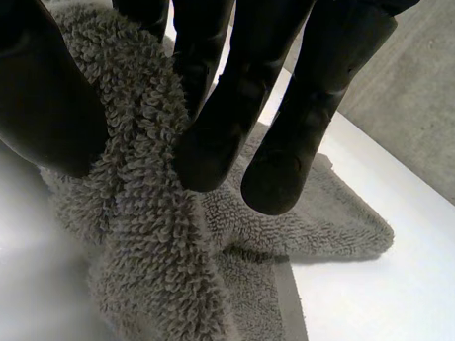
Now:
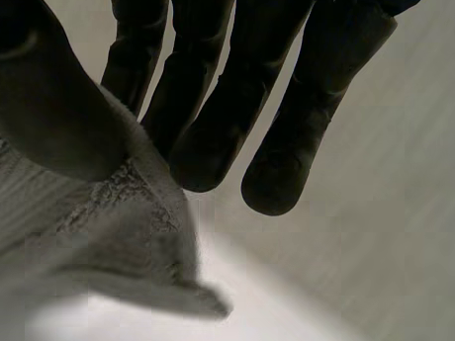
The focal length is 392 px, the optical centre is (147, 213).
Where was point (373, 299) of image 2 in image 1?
out of view
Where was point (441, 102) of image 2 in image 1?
out of view
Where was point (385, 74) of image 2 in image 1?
out of view
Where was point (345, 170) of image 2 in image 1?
out of view
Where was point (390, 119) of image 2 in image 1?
out of view
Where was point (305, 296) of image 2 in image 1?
out of view
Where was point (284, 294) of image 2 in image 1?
out of view
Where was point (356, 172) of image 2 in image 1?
out of view
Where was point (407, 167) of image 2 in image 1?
out of view
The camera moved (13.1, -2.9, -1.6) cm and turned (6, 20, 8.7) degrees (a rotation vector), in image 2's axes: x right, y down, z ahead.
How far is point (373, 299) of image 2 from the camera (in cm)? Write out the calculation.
Match in image 1: out of view, so can't triangulate
Depth ≈ 61.5 cm
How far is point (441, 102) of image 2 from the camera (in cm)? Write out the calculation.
Match in image 1: out of view, so can't triangulate
Depth ≈ 53.2 cm
